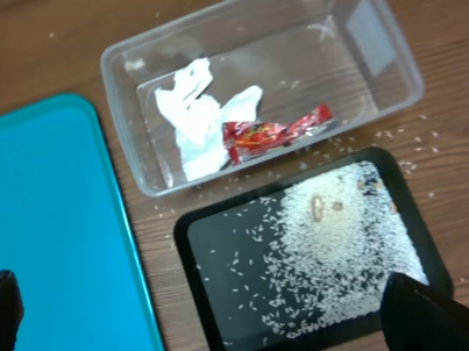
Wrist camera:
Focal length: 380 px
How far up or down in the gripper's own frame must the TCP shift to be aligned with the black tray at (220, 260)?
Down: 243 millimetres
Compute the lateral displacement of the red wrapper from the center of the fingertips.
Right: 95 millimetres
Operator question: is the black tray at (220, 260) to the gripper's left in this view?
No
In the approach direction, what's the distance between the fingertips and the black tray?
~298 millimetres
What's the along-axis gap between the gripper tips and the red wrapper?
~365 millimetres
